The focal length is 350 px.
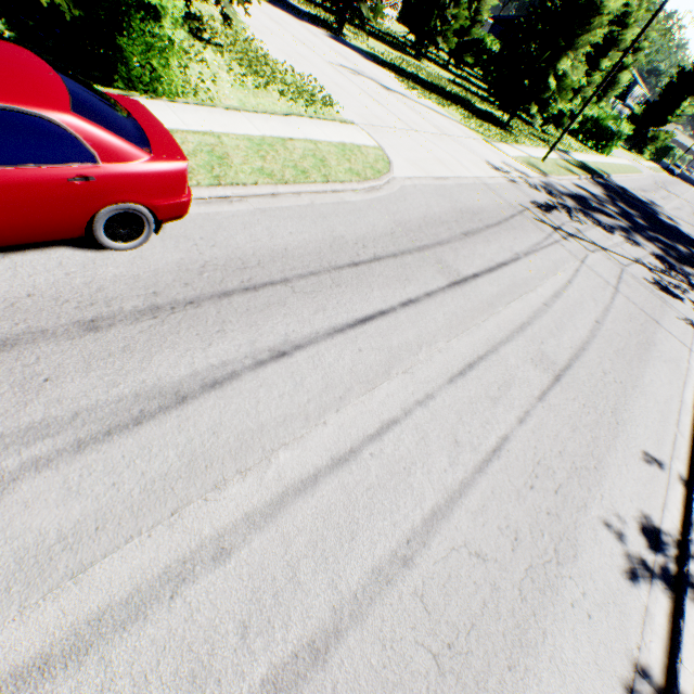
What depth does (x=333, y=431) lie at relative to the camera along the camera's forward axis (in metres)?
4.07

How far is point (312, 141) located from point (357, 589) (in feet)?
31.6

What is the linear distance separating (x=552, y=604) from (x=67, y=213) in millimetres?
6801

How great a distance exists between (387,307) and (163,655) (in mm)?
4954

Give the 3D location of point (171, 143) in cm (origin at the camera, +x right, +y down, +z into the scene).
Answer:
(-226, -262, 447)

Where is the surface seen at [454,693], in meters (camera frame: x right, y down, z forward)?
(0.92, 2.95, 2.95)

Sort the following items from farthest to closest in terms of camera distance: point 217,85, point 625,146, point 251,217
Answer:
1. point 625,146
2. point 217,85
3. point 251,217

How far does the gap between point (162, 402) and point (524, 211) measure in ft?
44.1

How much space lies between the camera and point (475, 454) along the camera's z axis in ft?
15.3

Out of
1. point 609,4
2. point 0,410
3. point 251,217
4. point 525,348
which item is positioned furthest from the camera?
point 609,4

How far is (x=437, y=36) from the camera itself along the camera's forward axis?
26812 mm

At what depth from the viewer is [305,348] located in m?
4.70

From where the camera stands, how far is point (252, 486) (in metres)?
3.37

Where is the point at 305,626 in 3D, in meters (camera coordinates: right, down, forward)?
(-0.34, 2.29, 2.85)

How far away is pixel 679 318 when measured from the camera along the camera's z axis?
11.8 m

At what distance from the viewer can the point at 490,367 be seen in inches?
237

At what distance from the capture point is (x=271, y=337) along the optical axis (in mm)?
4598

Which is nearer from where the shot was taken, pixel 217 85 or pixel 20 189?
pixel 20 189

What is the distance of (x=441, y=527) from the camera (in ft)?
12.6

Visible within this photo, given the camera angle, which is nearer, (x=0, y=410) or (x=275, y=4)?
(x=0, y=410)

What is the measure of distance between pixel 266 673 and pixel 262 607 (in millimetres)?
403

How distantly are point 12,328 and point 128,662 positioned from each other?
3162mm

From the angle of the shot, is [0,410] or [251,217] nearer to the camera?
[0,410]
